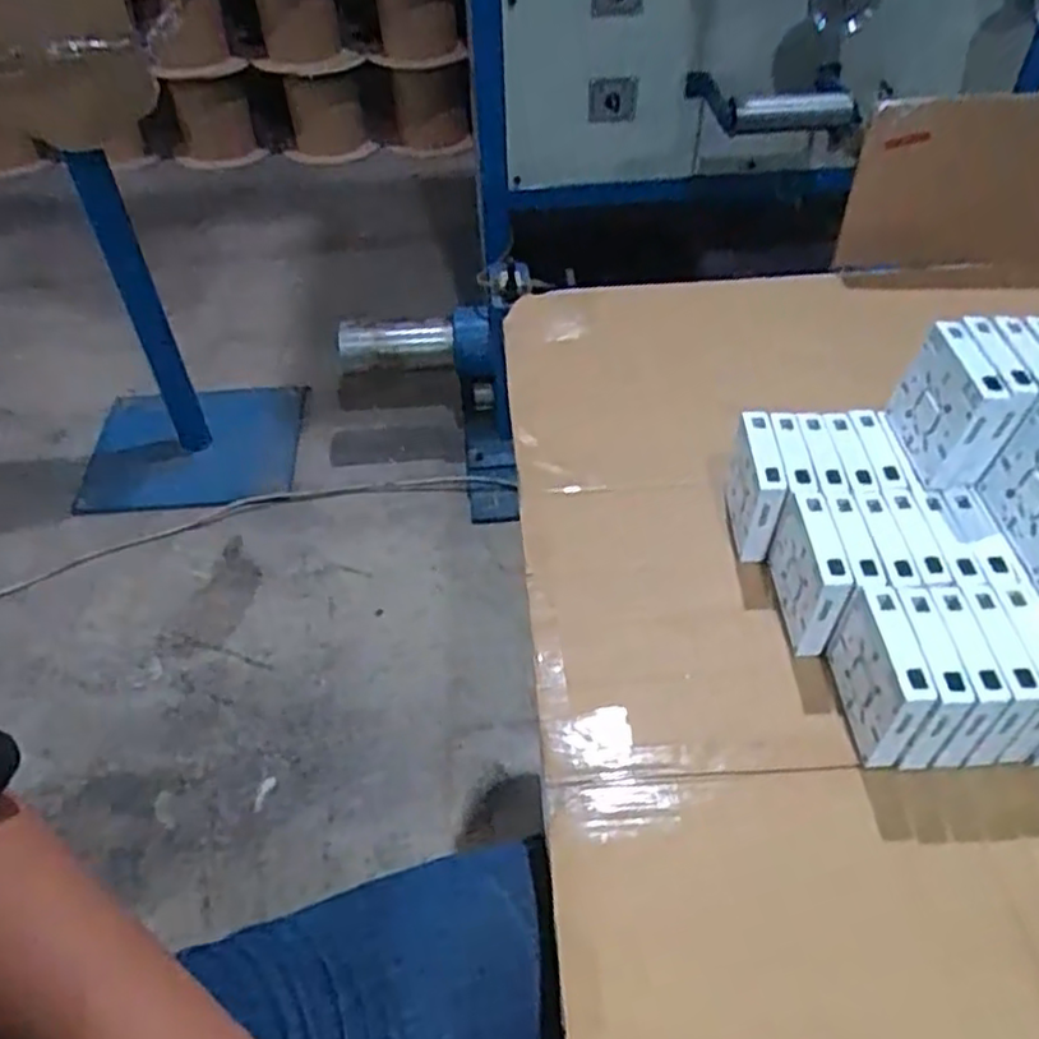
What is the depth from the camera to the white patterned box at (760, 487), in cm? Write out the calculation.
Edge pixels: (756, 410), (756, 564)
True size across the view ≈ 12.2 cm
Size in pixels = 564 - 410 = 154 px
Focal length ≈ 850 px
Depth = focal length * true size / size in pixels = 850 * 12.2 / 154 = 67.3 cm
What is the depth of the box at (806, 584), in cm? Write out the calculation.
Edge pixels: (787, 497), (828, 640)
True size across the view ≈ 10.8 cm
Size in pixels = sqrt((828 - 787)^2 + (640 - 497)^2) = 149 px
Depth = focal length * true size / size in pixels = 850 * 10.8 / 149 = 61.6 cm
